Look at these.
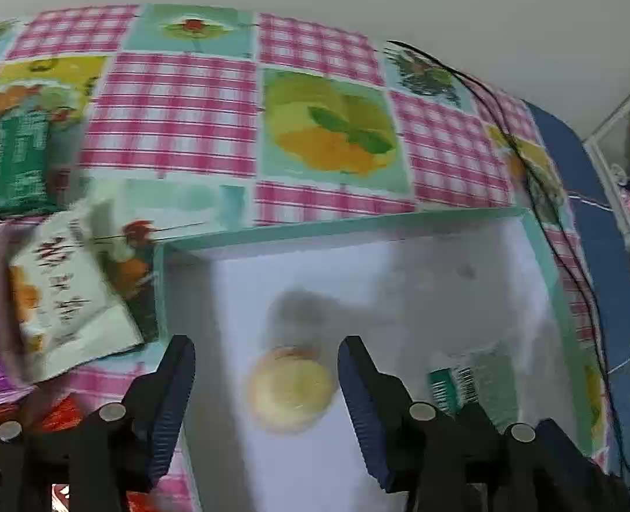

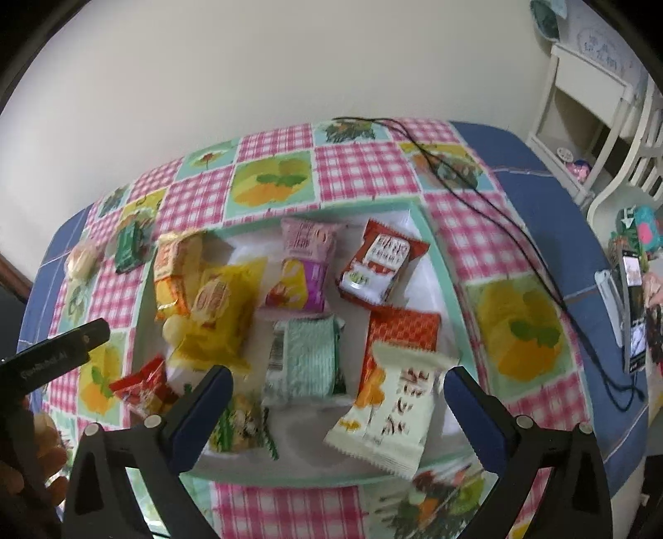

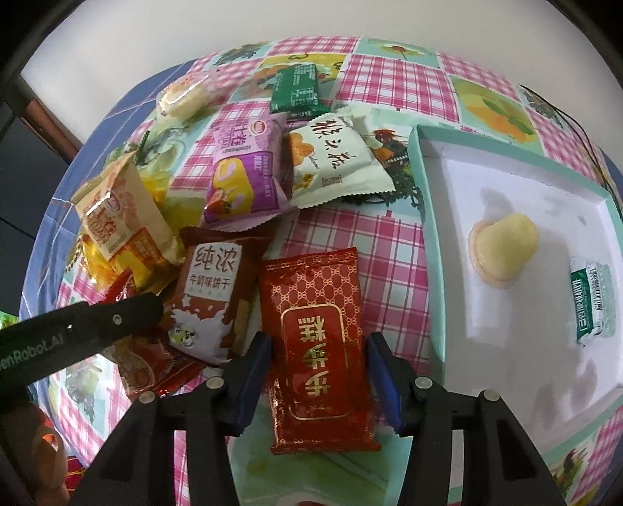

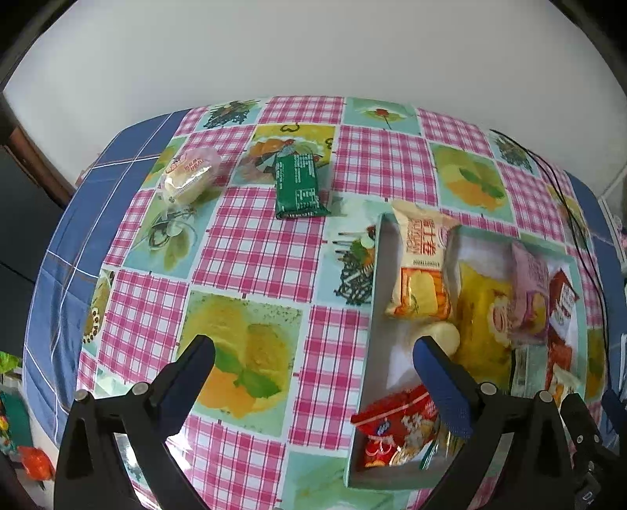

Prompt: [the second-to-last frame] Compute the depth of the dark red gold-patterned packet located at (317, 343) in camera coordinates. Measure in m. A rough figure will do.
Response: 0.11 m

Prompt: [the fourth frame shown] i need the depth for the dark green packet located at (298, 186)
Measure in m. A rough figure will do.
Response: 0.22 m

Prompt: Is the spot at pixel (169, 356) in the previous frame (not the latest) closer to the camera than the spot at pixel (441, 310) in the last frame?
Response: yes

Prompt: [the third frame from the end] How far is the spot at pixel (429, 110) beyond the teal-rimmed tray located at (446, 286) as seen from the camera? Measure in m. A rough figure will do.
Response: 0.17 m

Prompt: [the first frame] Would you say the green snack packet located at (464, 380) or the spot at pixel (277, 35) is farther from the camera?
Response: the spot at pixel (277, 35)

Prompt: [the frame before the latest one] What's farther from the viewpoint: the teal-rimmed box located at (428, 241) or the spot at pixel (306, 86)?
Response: the spot at pixel (306, 86)

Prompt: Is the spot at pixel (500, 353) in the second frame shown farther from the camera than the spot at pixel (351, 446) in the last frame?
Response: yes

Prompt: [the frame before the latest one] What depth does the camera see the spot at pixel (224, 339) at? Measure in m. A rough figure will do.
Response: 0.11 m

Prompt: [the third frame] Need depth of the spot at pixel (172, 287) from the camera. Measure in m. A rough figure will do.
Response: 0.14 m

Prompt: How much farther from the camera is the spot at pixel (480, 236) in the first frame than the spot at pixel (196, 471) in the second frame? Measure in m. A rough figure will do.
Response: 0.12 m

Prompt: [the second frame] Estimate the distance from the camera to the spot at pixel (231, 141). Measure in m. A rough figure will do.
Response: 0.37 m

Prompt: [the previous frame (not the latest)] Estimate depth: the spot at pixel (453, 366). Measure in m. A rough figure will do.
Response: 0.11 m

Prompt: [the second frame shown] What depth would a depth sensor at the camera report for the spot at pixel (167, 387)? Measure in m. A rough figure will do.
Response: 0.16 m

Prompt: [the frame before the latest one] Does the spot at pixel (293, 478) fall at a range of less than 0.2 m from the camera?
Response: yes

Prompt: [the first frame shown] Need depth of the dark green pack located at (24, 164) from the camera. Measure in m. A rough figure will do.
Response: 0.15 m

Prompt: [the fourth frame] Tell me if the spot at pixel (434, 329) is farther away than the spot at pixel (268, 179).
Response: no

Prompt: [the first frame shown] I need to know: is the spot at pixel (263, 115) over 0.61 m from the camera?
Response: no

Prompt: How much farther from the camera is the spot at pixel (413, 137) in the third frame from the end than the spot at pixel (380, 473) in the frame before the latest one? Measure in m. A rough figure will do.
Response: 0.24 m

